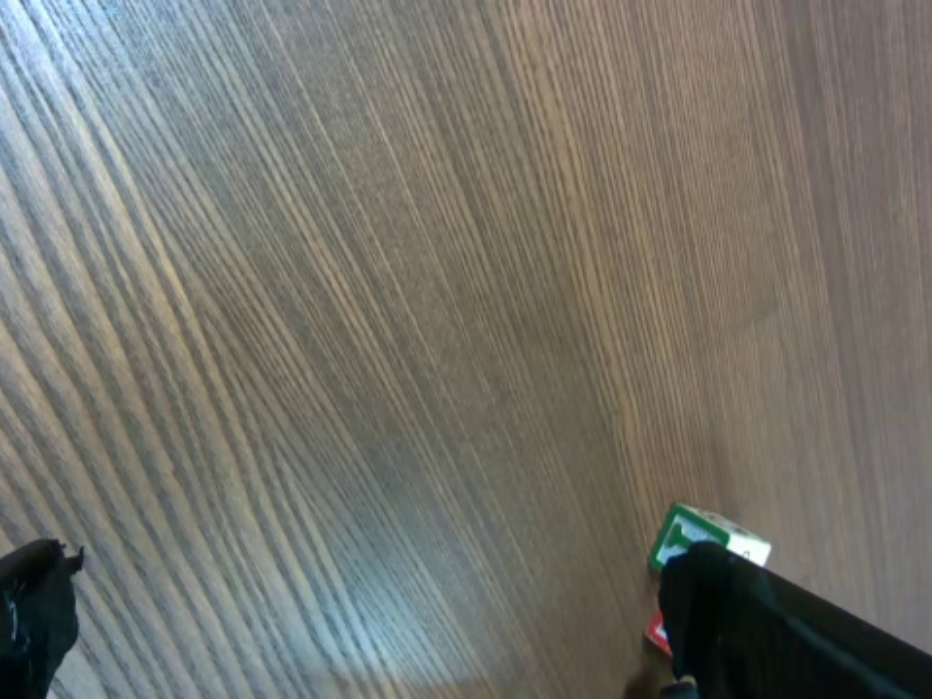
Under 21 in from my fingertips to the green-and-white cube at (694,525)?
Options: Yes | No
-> Yes
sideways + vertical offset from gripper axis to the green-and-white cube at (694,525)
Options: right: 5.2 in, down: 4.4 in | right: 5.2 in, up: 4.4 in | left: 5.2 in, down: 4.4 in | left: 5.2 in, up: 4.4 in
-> right: 5.2 in, down: 4.4 in
